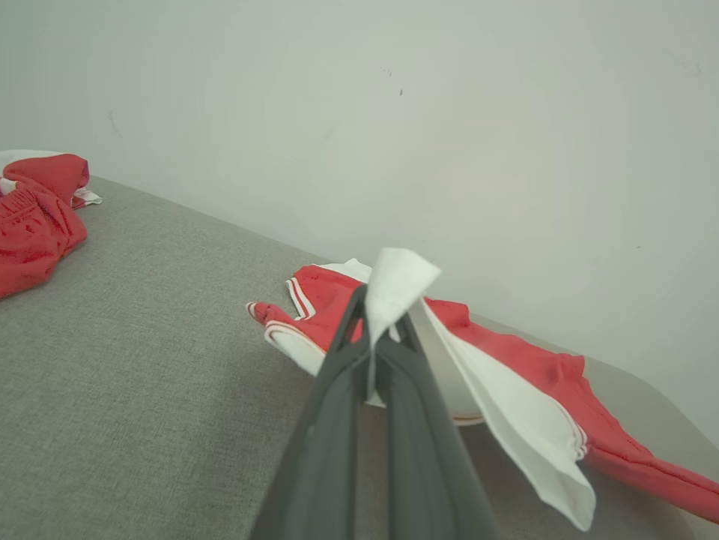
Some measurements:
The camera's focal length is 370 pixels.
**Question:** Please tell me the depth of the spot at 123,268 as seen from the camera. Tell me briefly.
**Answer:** The camera sees the spot at 123,268 at a depth of 31.4 centimeters.

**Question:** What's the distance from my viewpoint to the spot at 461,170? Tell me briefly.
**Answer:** The spot at 461,170 lies at roughly 65.3 centimeters from the camera.

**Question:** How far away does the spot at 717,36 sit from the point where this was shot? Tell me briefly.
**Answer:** The estimated depth of the spot at 717,36 from the camera is 57.7 centimeters.

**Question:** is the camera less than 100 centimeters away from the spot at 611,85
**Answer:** Yes.

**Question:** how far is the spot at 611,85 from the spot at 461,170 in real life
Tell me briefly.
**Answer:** Measured point to point, the spot at 461,170 and the spot at 611,85 are 28.6 centimeters apart.

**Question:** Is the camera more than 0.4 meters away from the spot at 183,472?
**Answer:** No.

